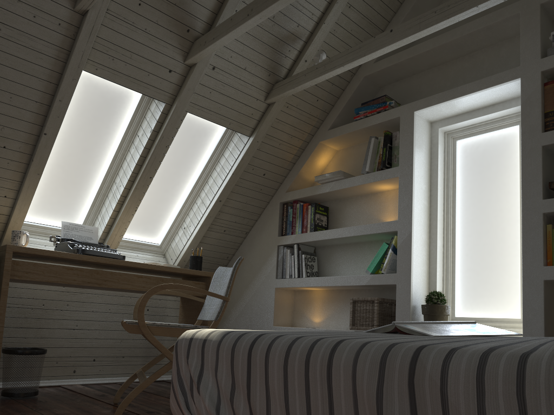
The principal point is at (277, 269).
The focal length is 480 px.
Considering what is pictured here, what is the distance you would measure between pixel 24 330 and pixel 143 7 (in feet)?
6.63

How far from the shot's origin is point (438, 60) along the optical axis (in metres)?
2.93

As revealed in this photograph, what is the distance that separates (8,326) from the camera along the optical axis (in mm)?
2923

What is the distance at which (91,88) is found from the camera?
2.75 meters

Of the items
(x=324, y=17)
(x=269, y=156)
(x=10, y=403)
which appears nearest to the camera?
(x=10, y=403)

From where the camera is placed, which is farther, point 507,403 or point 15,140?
point 15,140

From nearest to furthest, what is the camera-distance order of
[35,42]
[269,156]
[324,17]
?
[35,42]
[324,17]
[269,156]

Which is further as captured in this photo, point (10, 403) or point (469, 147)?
point (469, 147)

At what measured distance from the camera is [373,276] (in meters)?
2.92

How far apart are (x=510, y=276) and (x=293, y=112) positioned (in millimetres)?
1712

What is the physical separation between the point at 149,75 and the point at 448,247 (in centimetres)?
199

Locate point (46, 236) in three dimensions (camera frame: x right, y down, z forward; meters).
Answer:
(-1.55, -0.22, 3.20)

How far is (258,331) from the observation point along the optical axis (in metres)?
0.97

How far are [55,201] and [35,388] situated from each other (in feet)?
4.07

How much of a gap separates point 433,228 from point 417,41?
1274 millimetres

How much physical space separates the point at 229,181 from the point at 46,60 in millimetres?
1338

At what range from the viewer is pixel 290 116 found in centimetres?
322

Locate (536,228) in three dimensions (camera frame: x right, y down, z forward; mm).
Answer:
(1241, -196, 2276)

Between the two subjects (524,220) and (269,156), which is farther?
(269,156)

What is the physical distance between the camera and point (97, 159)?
3.08m

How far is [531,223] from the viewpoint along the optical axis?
2.29 metres

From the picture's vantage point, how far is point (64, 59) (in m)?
2.35

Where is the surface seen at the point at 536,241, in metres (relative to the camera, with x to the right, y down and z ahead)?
(1.24, -0.13, 2.27)
